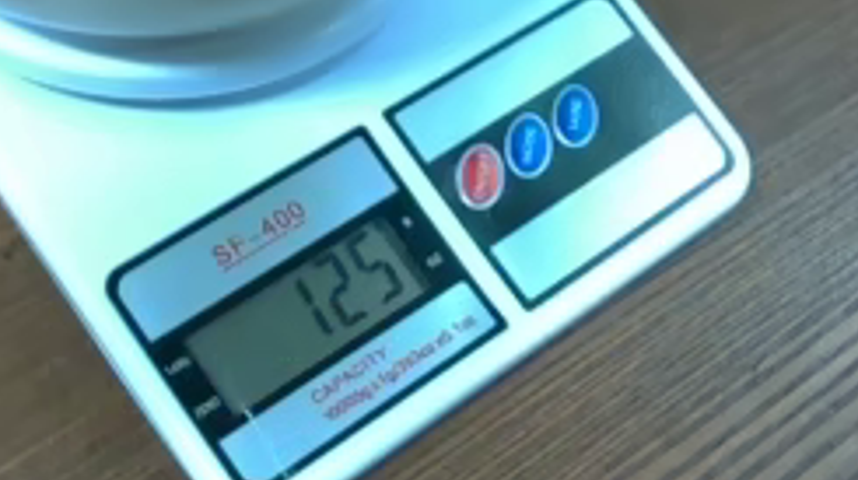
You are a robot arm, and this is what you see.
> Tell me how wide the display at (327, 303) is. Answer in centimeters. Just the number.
2.1
